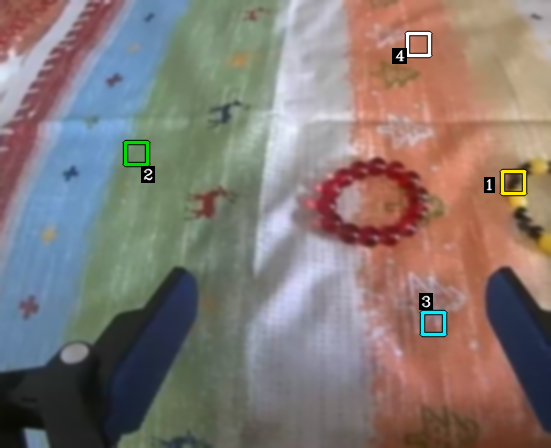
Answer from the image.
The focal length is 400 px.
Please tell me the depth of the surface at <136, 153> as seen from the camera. 12.2in.
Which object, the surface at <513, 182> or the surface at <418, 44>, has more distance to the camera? The surface at <418, 44>.
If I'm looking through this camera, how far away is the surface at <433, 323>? 8.6in.
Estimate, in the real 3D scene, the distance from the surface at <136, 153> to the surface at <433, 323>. 9.9in.
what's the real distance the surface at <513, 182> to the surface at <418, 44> 7.0in.
